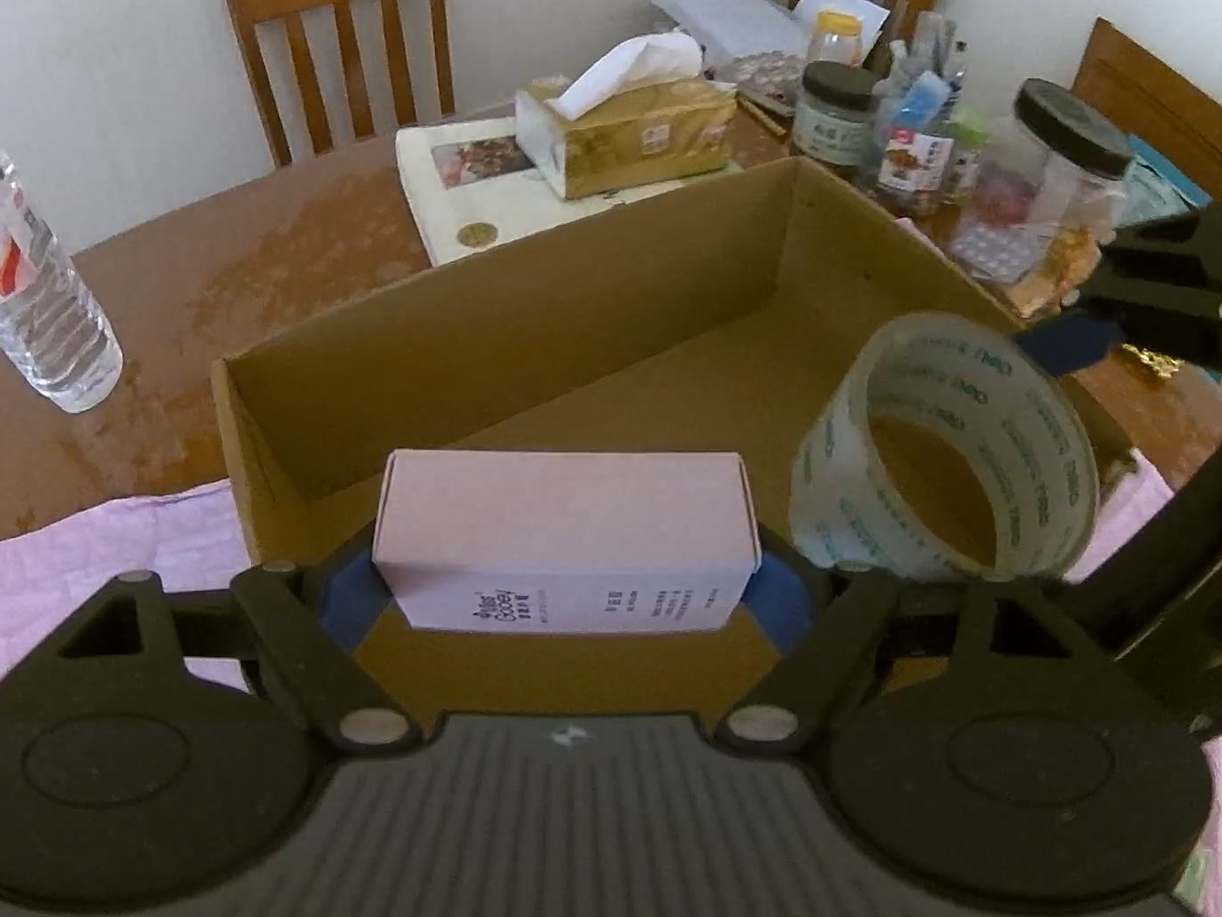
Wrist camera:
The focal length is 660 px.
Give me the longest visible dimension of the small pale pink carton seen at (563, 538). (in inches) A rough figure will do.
3 inches
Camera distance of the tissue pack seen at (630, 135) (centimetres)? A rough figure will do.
41 centimetres
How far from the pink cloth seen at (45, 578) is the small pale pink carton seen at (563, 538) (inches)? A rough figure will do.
13 inches
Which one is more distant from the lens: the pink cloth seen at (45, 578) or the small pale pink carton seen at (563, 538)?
the pink cloth
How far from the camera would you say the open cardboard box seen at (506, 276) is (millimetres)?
269 millimetres
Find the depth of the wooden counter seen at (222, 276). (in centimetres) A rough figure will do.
43 centimetres
